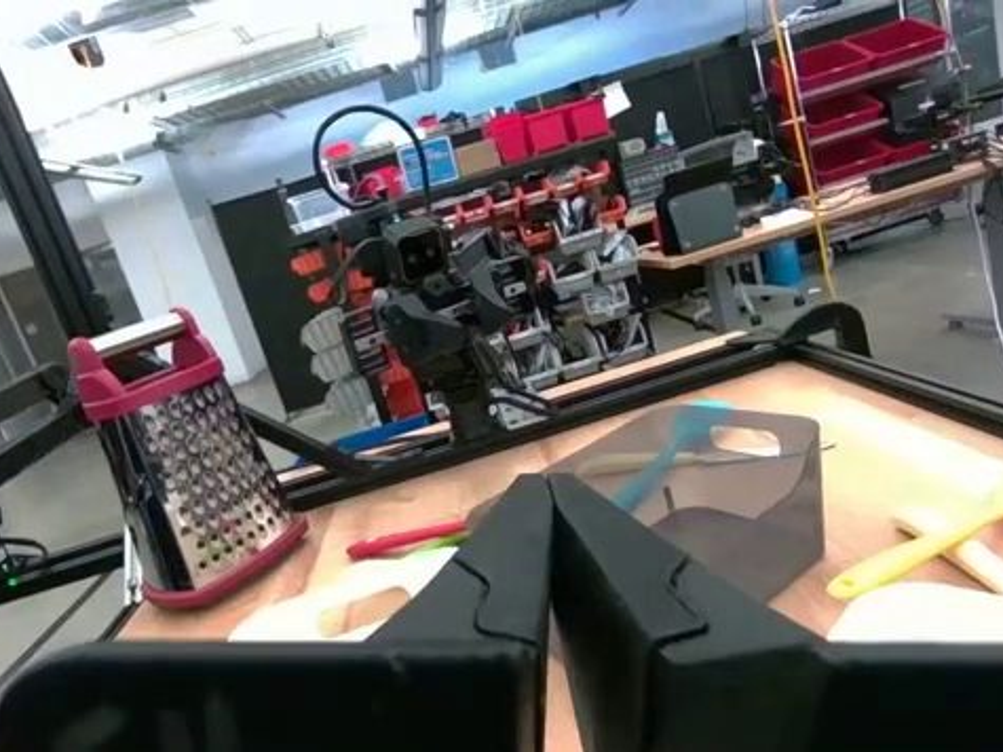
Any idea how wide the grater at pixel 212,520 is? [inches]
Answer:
about 4.7 inches
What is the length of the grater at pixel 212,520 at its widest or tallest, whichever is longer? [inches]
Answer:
about 10.0 inches
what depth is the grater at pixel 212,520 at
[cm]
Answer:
about 62.2 centimeters
